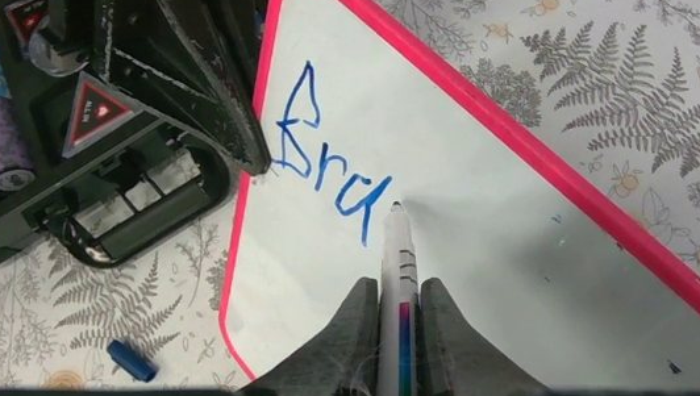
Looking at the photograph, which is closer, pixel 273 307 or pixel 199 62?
pixel 199 62

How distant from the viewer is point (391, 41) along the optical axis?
0.18 m

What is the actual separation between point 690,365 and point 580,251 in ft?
0.14

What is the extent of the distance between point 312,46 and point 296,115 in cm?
3.3

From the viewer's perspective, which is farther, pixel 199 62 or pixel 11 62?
pixel 11 62

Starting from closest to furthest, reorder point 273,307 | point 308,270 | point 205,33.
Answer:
point 205,33 → point 308,270 → point 273,307

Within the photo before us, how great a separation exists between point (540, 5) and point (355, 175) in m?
0.29

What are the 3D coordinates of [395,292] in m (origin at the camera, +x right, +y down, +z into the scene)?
(0.011, 0.023, 0.136)

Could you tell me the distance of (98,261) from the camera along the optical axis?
45.3 cm

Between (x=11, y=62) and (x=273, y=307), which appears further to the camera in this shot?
(x=11, y=62)

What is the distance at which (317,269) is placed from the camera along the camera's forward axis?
0.888 ft

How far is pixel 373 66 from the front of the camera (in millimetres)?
194

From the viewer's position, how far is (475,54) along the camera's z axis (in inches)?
17.20

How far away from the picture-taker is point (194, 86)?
262 mm

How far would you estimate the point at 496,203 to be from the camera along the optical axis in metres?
0.17

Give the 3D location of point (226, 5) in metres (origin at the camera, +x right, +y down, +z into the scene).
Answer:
(-0.051, -0.080, 0.247)

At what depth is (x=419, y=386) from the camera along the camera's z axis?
103 mm

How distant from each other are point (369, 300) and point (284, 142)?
141 mm

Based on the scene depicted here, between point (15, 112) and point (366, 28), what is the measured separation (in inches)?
15.35

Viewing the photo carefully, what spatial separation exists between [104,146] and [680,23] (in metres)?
0.43

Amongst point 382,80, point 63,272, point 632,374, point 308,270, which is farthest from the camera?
point 63,272

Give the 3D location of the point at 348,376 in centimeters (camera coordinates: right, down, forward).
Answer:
(0.0, 2.7, 8.4)

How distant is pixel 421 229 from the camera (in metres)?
0.20
